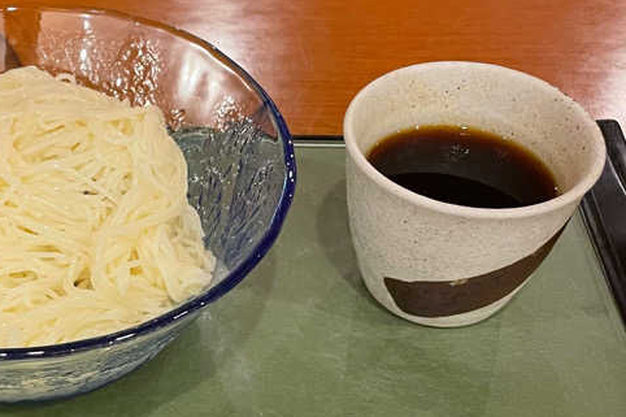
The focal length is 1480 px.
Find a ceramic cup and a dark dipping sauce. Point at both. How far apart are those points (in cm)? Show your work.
Ceramic cup: pixel (463, 237), depth ≈ 46.3 cm
Dark dipping sauce: pixel (464, 166), depth ≈ 50.6 cm
Difference in the image plane ≈ 2.8 cm
Depth difference = 50.6 - 46.3 = 4.3 cm
Distance = √(difference in the image plane² + depth difference²) = √(2.8² + 4.3²) = 5.1 cm
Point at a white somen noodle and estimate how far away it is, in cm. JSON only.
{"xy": [30, 220], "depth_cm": 49.3}
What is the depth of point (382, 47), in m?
0.634
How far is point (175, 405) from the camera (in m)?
0.480
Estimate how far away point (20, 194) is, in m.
0.497
